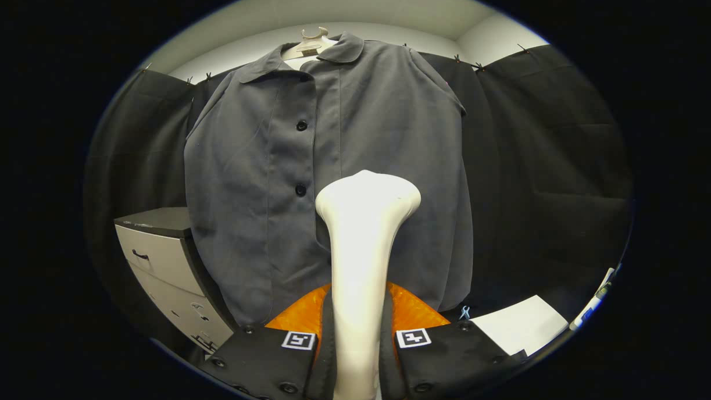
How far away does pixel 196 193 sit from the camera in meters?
0.223

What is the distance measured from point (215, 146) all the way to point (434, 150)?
333 millimetres

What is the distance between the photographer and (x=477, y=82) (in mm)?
784

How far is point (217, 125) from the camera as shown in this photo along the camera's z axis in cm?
24.3

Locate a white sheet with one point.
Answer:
(521, 325)

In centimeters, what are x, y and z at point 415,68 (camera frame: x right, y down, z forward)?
(9.7, -24.7, 22.5)

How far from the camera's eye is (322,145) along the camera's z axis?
23.8 cm

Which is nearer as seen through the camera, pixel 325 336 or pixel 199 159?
pixel 325 336

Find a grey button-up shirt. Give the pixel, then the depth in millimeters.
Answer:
[329,163], 239 millimeters

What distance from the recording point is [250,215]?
0.802ft

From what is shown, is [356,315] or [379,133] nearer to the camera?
[356,315]

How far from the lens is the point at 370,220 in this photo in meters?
0.136

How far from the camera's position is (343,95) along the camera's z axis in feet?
0.786

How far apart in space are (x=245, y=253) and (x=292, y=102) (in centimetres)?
26.7

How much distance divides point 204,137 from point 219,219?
0.167m

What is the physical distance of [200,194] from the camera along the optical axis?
0.227 m

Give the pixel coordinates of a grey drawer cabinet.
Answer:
(167, 262)

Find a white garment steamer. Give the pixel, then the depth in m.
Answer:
(361, 250), 0.124 m

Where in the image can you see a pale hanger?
(310, 41)

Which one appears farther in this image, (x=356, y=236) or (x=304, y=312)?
(x=356, y=236)

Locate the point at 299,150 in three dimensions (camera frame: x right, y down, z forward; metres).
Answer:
(-0.074, -0.074, 0.234)

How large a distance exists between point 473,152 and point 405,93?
2.685 feet

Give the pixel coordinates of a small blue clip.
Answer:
[465, 313]
